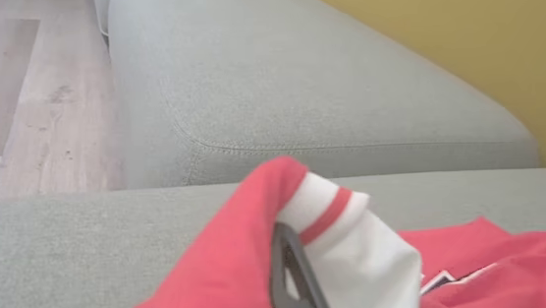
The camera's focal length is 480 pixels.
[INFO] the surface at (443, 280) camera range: 10.3 in
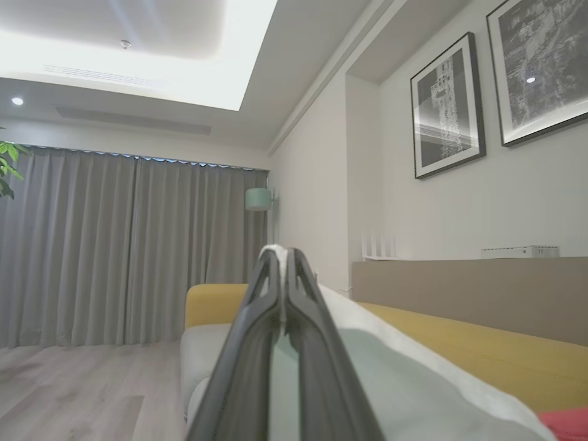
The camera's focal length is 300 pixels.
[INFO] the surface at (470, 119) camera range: 56.4 in
